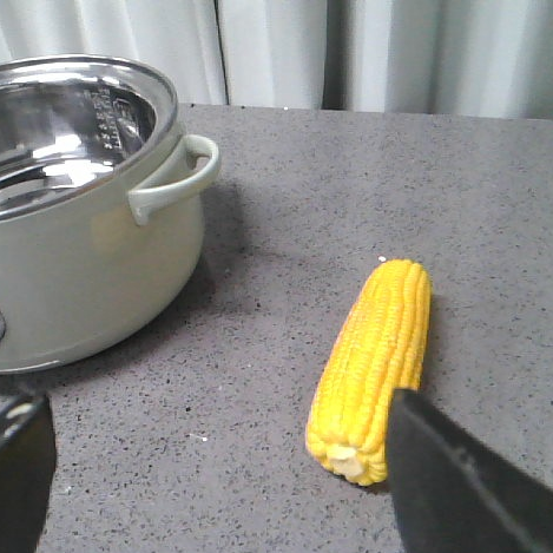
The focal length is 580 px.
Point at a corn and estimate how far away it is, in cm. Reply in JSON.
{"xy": [376, 354], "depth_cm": 31.4}
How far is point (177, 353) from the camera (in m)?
0.39
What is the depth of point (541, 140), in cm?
54.6
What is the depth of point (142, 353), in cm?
39.7
